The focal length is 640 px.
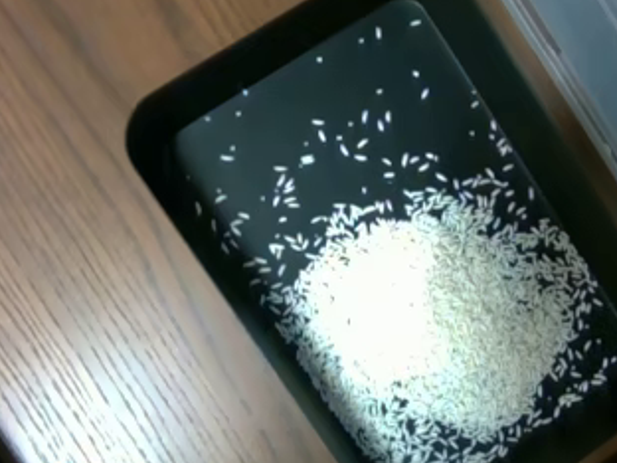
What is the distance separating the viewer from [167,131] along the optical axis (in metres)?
0.351

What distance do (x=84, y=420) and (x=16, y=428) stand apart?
0.033m

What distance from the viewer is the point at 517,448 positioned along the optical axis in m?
0.342

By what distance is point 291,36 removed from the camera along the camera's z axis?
1.141 feet

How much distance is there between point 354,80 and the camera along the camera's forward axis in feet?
1.169

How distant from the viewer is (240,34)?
0.357 meters

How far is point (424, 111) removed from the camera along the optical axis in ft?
1.167

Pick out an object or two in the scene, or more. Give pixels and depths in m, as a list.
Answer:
- black tray (252, 101): 0.354 m

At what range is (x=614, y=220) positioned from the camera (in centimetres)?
34.6

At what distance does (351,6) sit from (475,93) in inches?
3.24

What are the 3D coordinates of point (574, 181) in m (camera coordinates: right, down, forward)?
(0.149, -0.029, 0.346)

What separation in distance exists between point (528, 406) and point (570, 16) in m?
0.214

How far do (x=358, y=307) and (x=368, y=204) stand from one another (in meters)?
0.056

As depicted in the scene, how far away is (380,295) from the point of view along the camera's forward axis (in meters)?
0.348

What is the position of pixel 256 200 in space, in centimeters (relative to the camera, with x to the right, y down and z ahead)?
(-2.7, -1.6, 35.1)
